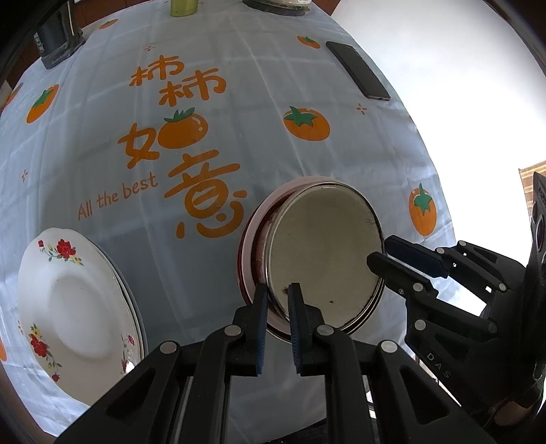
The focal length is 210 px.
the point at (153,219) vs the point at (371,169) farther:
point at (371,169)
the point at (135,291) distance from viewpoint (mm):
161
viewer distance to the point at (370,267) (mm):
146
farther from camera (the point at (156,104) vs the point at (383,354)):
point at (156,104)
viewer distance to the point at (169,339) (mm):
165
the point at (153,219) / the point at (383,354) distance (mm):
201
